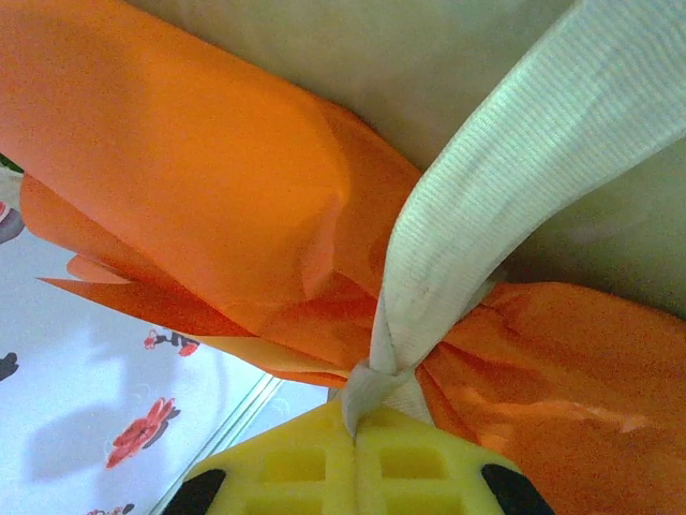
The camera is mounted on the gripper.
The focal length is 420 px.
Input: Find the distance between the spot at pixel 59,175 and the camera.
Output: The spot at pixel 59,175 sits about 11.5 centimetres away.
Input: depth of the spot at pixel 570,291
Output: 9.1 centimetres or so.
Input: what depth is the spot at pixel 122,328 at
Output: The camera is 48.1 centimetres from the spot at pixel 122,328.
